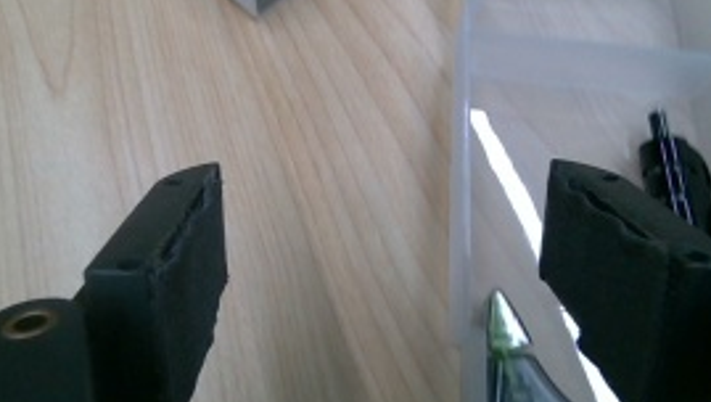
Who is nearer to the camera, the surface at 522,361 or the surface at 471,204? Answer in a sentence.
Between the surface at 522,361 and the surface at 471,204, the one closer to the camera is the surface at 522,361.
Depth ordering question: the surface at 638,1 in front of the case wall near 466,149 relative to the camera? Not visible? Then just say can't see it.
no
